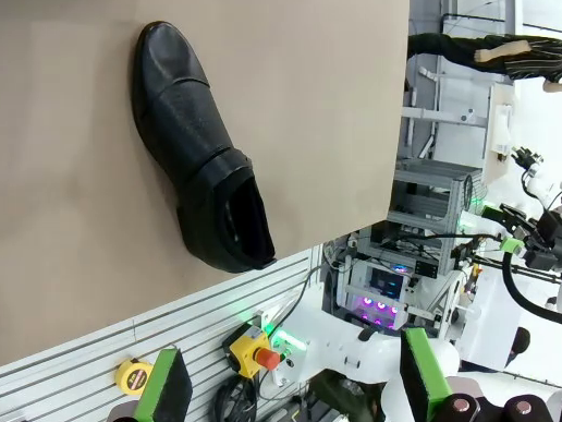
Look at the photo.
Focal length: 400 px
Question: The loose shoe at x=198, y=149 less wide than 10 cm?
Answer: yes

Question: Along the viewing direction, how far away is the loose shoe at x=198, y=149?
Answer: 35.3 cm

